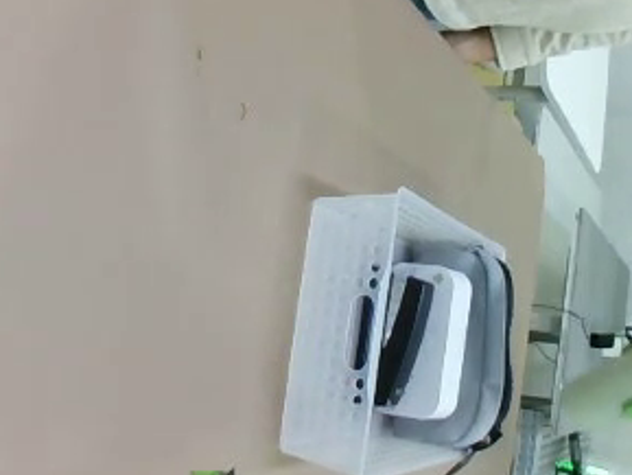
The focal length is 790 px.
> How far from the camera would you say the spot at [5, 130] is?
0.349 meters
> How far do you reckon the spot at [66, 414] is from the spot at [477, 458]?
0.742 meters
> Estimate the distance that separates the spot at [186, 71] and the spot at [97, 237].
0.117 meters
> What's the distance to the spot at [97, 237] from the camera position?
0.409 meters
